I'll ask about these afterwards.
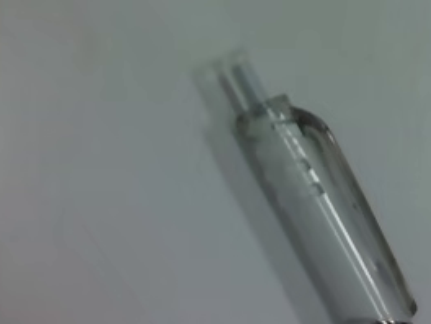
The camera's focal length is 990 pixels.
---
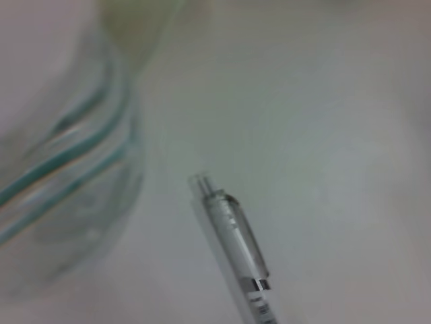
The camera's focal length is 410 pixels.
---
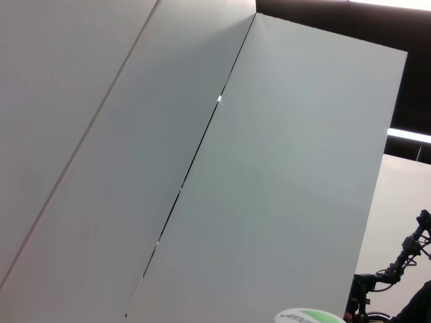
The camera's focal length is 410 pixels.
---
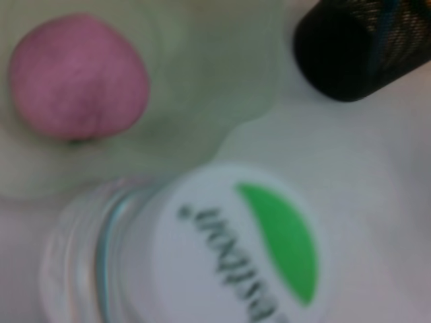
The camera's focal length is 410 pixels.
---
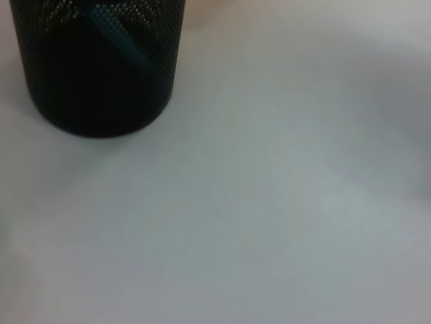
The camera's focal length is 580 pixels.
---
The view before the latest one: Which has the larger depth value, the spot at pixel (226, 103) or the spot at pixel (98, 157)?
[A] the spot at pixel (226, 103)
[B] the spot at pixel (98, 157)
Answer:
A
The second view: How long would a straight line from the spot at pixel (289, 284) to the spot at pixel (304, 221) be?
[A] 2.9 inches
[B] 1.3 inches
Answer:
B
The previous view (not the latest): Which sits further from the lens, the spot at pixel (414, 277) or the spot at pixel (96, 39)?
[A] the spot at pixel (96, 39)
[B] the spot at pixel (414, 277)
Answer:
B
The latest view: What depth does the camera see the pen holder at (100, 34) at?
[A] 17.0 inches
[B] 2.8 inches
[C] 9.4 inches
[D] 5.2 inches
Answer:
C
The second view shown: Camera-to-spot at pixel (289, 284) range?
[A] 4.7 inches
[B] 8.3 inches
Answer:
B
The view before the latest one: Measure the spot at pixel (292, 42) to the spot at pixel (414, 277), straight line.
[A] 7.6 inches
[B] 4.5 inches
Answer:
A
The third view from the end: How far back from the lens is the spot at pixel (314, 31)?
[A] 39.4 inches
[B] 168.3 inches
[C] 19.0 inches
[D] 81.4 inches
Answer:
A
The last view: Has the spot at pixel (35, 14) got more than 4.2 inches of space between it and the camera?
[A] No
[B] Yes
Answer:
B
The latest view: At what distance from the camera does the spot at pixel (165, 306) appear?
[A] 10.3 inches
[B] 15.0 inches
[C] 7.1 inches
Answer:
A
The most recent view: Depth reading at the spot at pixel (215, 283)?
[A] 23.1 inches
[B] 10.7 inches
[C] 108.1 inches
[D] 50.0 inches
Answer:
B
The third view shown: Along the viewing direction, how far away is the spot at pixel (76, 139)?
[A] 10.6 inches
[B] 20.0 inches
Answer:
B
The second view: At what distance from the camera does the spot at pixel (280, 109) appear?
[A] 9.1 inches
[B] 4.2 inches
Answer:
A
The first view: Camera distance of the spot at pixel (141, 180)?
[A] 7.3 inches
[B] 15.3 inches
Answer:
A
